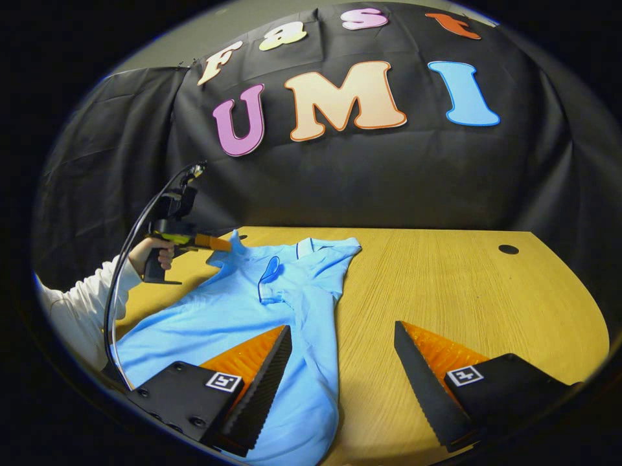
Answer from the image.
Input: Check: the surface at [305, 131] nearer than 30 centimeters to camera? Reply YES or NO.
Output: NO
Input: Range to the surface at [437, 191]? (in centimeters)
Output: 49.1 centimeters
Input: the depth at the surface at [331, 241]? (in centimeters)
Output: 54.5 centimeters
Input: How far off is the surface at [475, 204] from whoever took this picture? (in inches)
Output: 17.7 inches
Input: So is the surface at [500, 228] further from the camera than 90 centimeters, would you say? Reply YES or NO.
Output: NO
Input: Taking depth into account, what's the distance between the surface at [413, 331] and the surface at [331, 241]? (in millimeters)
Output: 439 millimeters
